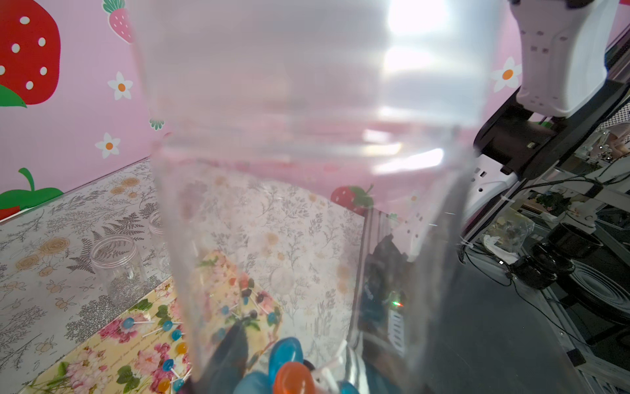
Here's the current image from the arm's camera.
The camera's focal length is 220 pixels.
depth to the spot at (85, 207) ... 50.1 cm
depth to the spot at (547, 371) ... 46.1 cm
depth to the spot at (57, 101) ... 45.8 cm
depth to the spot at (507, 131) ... 32.6 cm
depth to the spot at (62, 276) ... 38.9 cm
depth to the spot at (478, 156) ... 35.8 cm
